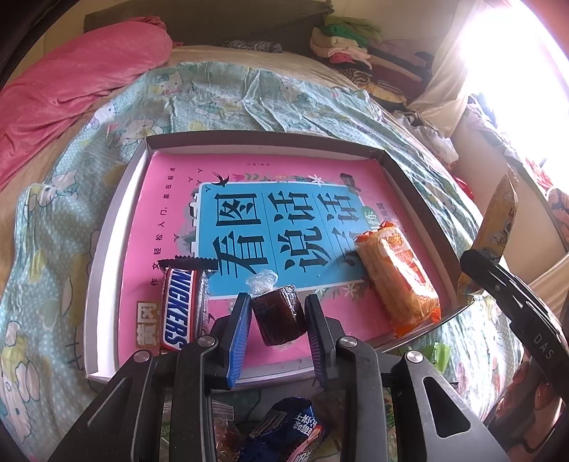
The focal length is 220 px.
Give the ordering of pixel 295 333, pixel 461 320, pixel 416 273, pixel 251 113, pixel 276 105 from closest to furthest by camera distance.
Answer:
pixel 295 333
pixel 416 273
pixel 461 320
pixel 251 113
pixel 276 105

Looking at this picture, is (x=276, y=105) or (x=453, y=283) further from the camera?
(x=276, y=105)

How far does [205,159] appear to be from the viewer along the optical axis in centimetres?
21.5

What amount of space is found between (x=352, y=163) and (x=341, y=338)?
241 mm

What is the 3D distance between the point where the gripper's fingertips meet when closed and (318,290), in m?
0.039

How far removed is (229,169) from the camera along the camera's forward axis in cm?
21.3

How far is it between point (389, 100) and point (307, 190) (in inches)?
62.22

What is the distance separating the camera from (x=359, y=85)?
1.120 metres

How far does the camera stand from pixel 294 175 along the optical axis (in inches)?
8.97

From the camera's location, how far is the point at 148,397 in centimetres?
4.9

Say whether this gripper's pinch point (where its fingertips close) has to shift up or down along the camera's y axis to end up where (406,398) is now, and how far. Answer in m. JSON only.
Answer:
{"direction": "down", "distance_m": 0.017}

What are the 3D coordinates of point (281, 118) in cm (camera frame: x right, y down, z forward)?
(0.3, -21.0, 32.8)

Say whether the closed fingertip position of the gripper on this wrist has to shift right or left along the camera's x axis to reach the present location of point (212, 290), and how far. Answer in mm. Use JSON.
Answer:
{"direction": "left", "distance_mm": 46}

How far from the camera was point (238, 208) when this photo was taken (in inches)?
7.37

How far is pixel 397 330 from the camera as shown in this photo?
0.465 ft

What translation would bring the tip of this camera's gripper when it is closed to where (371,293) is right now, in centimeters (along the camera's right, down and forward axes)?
(7.3, 0.5, 3.2)

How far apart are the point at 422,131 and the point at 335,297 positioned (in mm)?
1433

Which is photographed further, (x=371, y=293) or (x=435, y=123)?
(x=435, y=123)

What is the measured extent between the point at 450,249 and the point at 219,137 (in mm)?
272

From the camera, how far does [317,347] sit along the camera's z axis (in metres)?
0.081

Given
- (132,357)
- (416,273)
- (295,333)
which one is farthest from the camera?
(416,273)

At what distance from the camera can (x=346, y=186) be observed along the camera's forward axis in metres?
0.236

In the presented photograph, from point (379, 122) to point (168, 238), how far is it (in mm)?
532

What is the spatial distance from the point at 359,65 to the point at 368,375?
1.680 m

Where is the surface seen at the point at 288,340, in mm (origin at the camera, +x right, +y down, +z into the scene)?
(4, 53, 111)

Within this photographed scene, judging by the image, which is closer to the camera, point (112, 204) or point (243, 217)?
point (112, 204)

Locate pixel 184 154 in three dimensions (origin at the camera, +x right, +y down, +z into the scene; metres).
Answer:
(-0.106, -0.099, 0.211)
